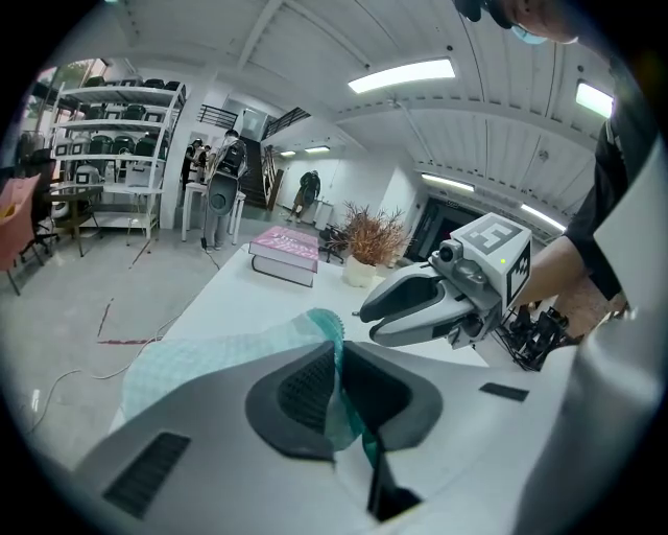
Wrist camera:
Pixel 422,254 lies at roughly 518 centimeters from the camera.
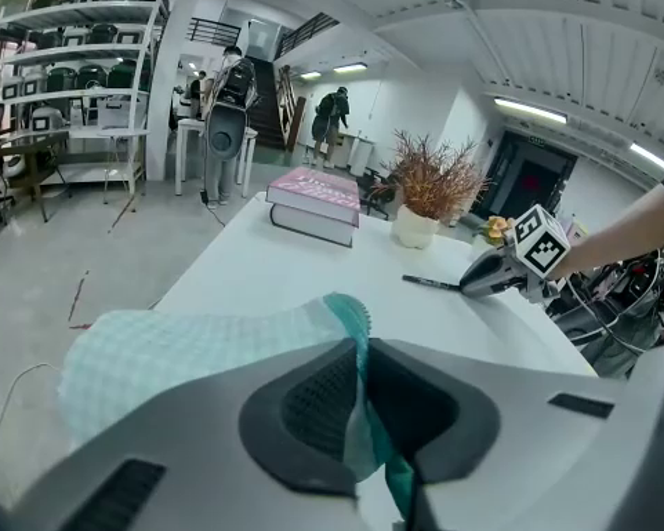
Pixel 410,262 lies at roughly 40 centimeters from the camera.
